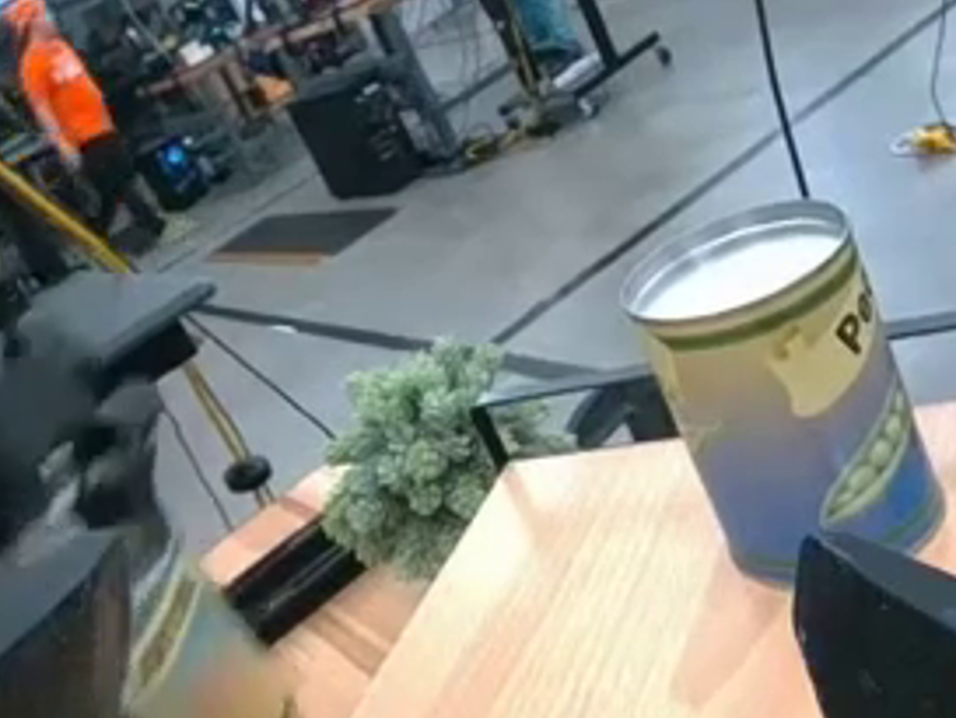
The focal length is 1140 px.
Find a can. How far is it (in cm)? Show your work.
Position in the image: (751, 306)
Edges: (682, 430), (890, 359)
Apparent size = sqrt((890 - 682)^2 + (430 - 359)^2) = 220 px
Actual size ≈ 6.0 cm
Depth = focal length * actual size / apparent size = 1140 * 6.0 / 220 = 31.1 cm
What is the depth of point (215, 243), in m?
5.206
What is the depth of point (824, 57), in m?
3.849
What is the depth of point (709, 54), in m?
4.578
